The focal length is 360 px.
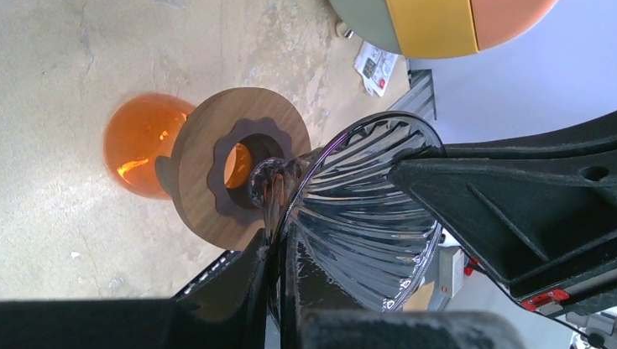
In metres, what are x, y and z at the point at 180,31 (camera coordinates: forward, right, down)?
(0.313, -0.113, -0.125)

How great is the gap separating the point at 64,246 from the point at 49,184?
5.0 cm

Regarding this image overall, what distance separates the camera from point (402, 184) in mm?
178

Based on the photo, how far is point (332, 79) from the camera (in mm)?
470

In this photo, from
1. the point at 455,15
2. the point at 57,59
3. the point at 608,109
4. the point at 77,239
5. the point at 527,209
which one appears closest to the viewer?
the point at 527,209

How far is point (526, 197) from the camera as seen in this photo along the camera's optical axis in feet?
0.532

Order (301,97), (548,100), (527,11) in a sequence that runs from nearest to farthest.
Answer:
(527,11) < (301,97) < (548,100)

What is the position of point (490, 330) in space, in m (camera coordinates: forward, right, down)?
(0.034, 0.017, 0.015)

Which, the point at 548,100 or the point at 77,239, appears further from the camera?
the point at 548,100

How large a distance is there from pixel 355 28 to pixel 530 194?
12.30 inches

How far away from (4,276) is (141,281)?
10.2 cm

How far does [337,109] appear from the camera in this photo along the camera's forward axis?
1.601 feet

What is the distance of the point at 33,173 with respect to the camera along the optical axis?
253mm

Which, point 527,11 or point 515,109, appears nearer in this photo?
point 527,11

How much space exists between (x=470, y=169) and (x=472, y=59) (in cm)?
49.2

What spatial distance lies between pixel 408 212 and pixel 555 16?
45.6 cm

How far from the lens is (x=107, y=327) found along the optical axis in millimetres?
33

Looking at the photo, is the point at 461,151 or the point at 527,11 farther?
the point at 527,11

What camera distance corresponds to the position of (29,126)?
24.7 cm

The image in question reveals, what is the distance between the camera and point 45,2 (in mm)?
241

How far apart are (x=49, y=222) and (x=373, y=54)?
434 mm

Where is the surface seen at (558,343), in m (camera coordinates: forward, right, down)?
(2.320, 1.607, 1.086)

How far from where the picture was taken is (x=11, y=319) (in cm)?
3.3
